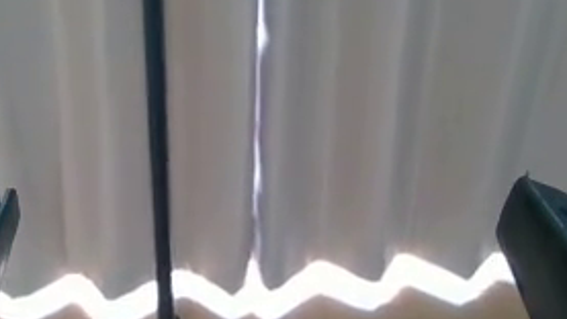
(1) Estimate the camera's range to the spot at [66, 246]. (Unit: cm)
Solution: 116.4 cm
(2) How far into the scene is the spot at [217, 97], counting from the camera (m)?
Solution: 1.035 m
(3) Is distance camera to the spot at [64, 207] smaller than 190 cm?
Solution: Yes
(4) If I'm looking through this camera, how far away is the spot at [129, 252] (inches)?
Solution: 44.3 in
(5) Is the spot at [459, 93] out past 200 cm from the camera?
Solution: No
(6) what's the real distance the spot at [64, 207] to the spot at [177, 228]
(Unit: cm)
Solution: 20.0 cm
